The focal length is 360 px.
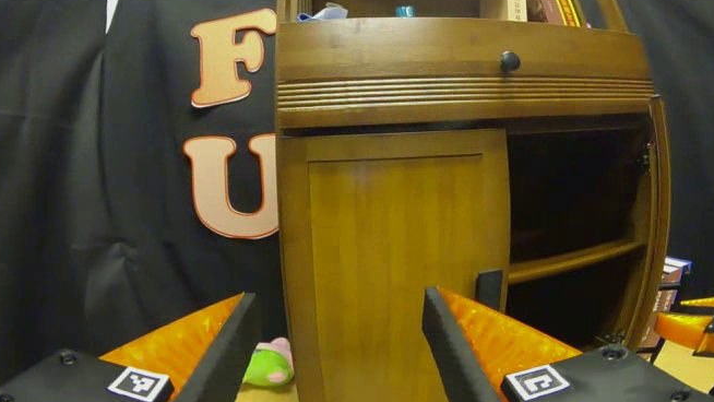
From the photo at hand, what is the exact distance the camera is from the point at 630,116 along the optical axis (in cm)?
38.9

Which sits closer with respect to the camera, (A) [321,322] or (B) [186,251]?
(A) [321,322]

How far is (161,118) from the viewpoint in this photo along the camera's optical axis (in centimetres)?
86.3

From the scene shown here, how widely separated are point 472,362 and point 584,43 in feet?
1.616

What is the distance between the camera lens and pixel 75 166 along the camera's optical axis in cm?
69.5

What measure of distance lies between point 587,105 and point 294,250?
0.428 m

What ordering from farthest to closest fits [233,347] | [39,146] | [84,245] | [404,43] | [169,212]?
[169,212] > [84,245] > [39,146] > [404,43] > [233,347]

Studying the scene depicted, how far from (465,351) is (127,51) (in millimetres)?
1163

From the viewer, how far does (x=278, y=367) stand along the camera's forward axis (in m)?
0.655

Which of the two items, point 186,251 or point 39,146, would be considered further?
point 186,251

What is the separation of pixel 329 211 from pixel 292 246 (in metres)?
0.064

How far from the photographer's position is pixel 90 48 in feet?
2.383

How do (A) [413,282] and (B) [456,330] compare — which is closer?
(B) [456,330]

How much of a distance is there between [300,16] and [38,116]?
2.272ft

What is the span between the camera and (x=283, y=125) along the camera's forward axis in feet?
1.215

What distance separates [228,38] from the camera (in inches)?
32.86

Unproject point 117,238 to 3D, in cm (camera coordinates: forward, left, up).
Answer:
(80.1, 65.0, -15.2)

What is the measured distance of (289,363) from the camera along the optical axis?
27.03 inches

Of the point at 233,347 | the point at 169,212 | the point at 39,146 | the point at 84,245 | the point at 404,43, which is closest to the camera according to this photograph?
the point at 233,347

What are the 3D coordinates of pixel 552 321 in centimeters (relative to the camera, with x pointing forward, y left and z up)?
(71.6, -47.2, -35.8)

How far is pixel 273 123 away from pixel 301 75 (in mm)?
503

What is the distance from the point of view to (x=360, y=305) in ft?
1.356

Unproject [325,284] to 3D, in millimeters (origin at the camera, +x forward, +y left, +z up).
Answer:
(407, 36, -115)
